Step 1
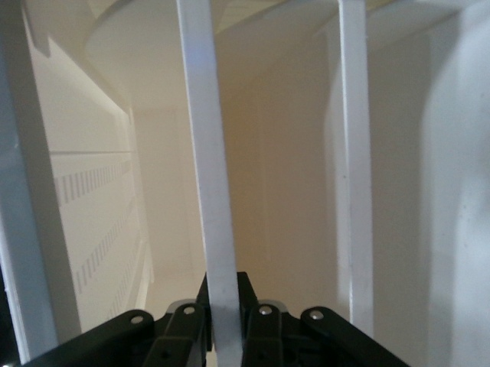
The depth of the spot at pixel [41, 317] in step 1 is 99 millimetres.
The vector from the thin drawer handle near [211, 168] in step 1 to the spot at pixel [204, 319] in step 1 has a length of 59 millimetres.
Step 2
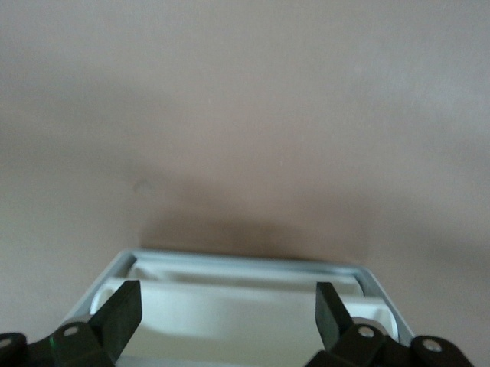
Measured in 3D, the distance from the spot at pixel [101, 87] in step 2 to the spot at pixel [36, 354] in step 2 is 264 millimetres.
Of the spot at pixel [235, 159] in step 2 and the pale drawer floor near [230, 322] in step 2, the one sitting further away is the spot at pixel [235, 159] in step 2.
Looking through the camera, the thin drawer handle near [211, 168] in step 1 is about 107 millimetres away.
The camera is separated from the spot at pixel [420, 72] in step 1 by 170 millimetres.
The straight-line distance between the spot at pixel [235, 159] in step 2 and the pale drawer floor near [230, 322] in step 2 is 158 millimetres.
